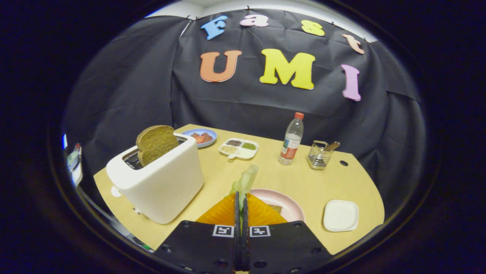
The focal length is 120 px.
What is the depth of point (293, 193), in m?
0.328
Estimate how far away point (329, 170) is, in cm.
44.6
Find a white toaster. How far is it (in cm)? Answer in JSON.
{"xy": [159, 182], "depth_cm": 15.5}
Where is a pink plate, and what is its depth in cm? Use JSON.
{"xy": [285, 201], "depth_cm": 26.6}
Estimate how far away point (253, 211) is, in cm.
9.6
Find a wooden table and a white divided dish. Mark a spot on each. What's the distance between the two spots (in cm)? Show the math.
Wooden table: pixel (303, 178), depth ≈ 39.8 cm
White divided dish: pixel (239, 148), depth ≈ 54.3 cm
Offset across the image ≈ 27.1 cm
Depth offset = 54.3 - 39.8 = 14.5 cm
Distance = sqrt(offset across the image^2 + depth offset^2) = sqrt(27.1^2 + 14.5^2) = 30.7 cm
